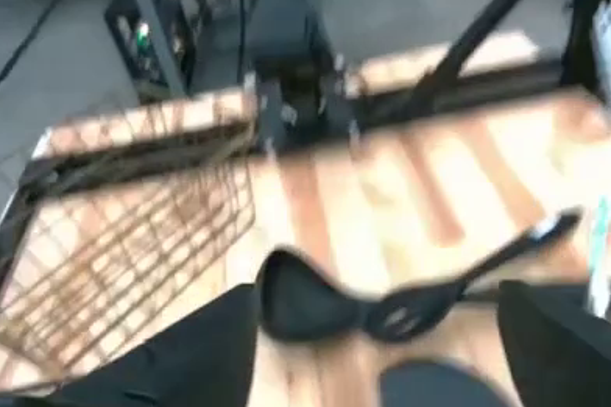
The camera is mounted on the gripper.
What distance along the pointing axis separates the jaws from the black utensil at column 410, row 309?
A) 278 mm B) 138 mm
A
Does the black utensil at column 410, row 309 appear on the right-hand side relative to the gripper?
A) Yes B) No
A
